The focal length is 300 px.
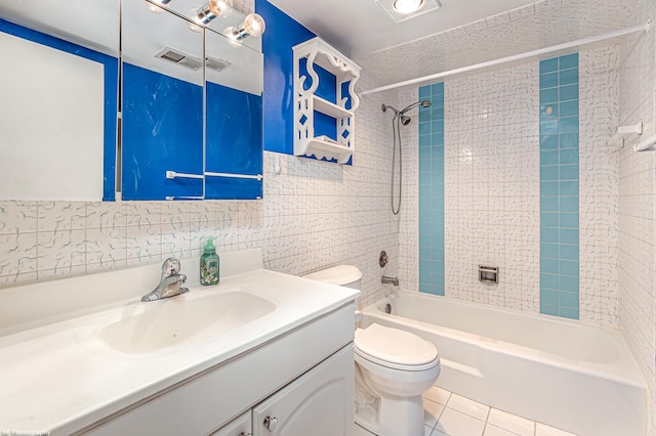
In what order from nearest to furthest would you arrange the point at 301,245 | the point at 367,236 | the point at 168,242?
the point at 168,242
the point at 301,245
the point at 367,236

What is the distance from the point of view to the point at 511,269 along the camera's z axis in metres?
2.34

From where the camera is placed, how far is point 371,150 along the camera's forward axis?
94.0 inches

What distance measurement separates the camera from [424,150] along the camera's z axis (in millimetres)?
2705

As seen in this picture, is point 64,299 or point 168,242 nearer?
point 64,299

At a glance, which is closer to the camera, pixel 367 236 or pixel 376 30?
pixel 376 30

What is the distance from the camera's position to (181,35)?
108cm

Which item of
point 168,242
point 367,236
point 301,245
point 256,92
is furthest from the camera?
point 367,236

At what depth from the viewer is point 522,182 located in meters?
2.30

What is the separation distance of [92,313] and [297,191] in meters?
1.05

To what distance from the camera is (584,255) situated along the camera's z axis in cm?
209

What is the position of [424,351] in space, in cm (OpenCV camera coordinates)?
(49, 68, 152)

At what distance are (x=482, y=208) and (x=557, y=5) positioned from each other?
1374 mm

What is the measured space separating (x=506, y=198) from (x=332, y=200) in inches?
56.6

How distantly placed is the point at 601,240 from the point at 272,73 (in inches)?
93.7

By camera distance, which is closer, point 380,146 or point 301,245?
point 301,245

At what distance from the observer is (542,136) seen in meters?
2.21

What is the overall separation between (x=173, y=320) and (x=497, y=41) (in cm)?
233

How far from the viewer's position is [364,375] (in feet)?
5.22

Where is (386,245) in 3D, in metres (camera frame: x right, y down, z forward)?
(0.52, 0.24, 2.64)

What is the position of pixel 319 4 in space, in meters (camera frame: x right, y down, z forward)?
(-0.05, -1.11, 1.56)

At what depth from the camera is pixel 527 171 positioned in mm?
2273

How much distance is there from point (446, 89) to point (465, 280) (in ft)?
5.40
